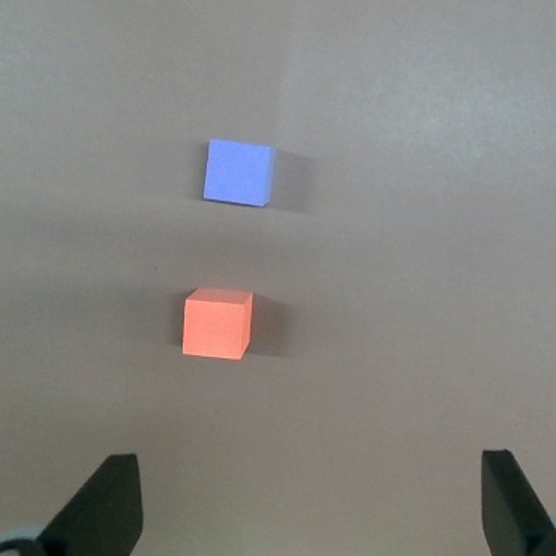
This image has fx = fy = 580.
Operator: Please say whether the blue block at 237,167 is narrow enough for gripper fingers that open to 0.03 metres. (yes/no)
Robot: No.
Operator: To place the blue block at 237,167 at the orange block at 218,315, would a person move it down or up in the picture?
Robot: Down.
